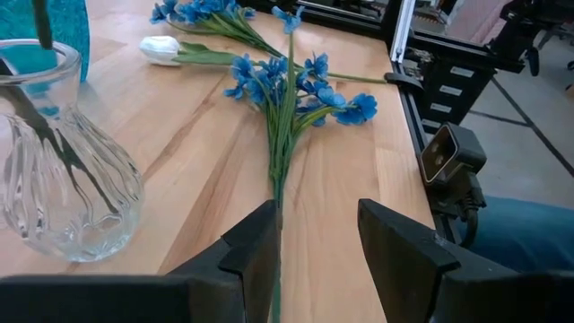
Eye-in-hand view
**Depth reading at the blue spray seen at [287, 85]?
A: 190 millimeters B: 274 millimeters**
B: 274 millimeters

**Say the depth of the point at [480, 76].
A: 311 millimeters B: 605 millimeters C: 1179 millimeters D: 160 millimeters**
B: 605 millimeters

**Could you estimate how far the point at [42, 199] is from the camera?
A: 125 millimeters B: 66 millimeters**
A: 125 millimeters

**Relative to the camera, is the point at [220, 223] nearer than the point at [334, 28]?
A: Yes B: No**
A: Yes

